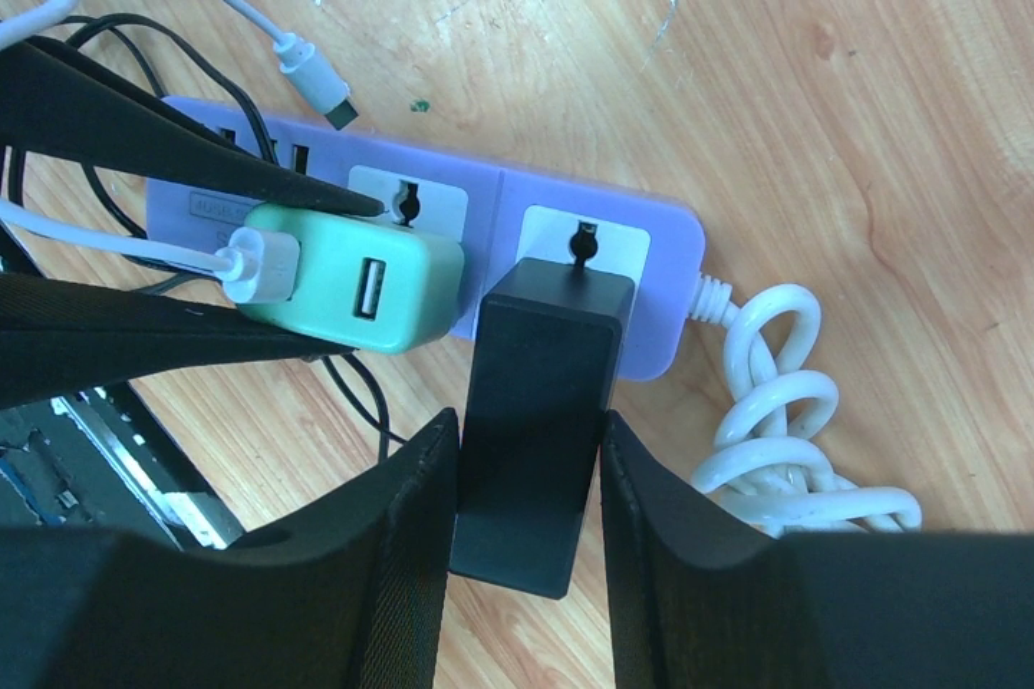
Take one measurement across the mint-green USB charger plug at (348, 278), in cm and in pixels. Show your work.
Actual span ~ 2.5 cm
Edges: (337, 341), (360, 220)
Span in pixels = sqrt((360 - 337)**2 + (341 - 220)**2) = 123 px
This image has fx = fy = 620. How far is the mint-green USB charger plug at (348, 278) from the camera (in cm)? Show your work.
Depth = focal length * actual span / span in pixels = 620 * 2.5 / 123 = 12.6 cm
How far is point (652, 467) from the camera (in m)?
0.10
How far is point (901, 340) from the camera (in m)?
0.19
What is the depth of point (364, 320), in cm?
12.6
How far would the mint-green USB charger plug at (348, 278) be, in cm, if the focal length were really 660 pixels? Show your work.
Depth = focal length * actual span / span in pixels = 660 * 2.5 / 123 = 13.4 cm
